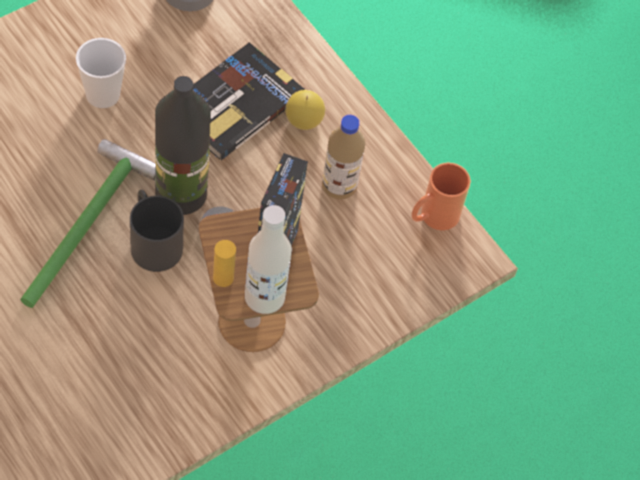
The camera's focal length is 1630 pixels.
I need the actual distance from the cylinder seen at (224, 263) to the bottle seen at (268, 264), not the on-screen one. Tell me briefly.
0.10 m
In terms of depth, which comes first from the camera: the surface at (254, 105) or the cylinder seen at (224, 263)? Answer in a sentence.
The closer one is the cylinder seen at (224, 263).
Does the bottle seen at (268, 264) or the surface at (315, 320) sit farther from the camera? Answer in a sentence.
The surface at (315, 320) is farther.
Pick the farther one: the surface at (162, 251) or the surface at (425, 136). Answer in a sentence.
The surface at (425, 136) lies farther out.
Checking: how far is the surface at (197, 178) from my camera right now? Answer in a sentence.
It's about 2.65 m away.
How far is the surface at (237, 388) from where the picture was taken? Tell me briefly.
2.57 m.
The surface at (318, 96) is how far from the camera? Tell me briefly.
About 2.81 m from the camera.
